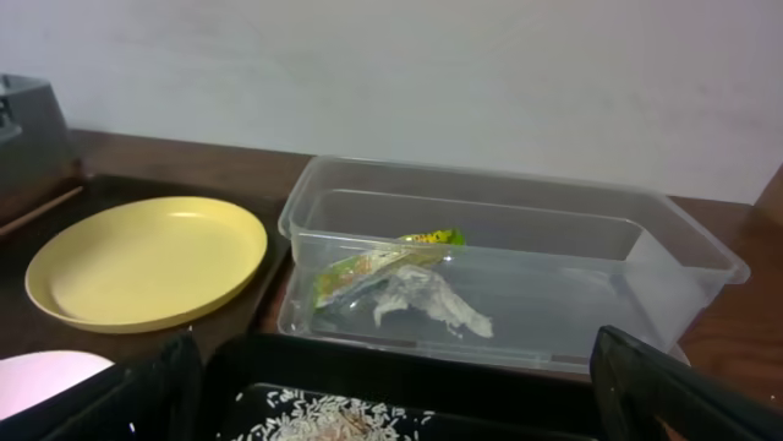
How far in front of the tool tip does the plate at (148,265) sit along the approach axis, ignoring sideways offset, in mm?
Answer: Approximately 233 millimetres
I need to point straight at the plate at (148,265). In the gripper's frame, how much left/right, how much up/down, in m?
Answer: Left 0.217 metres, down 0.114 metres
